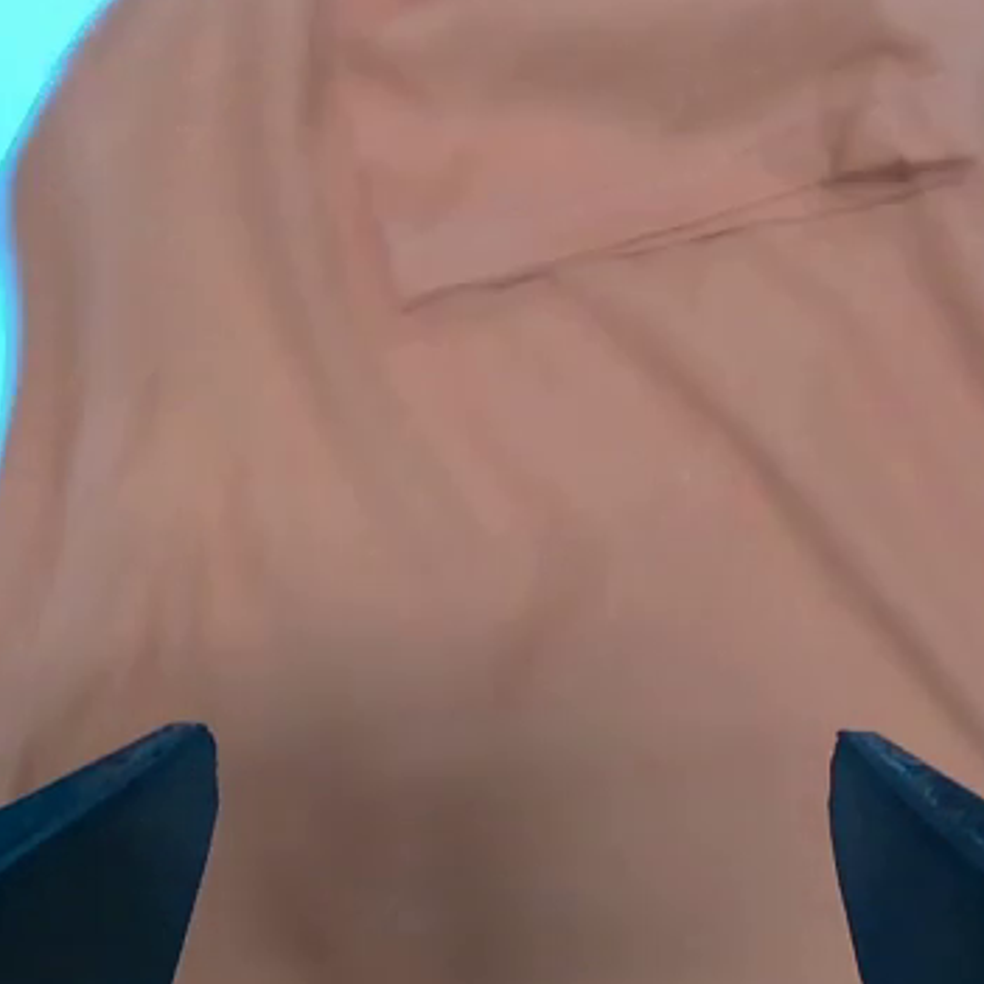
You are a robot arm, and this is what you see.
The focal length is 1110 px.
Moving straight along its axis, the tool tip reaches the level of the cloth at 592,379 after 15 cm.
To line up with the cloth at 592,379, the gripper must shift right.
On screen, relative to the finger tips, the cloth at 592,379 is higher.
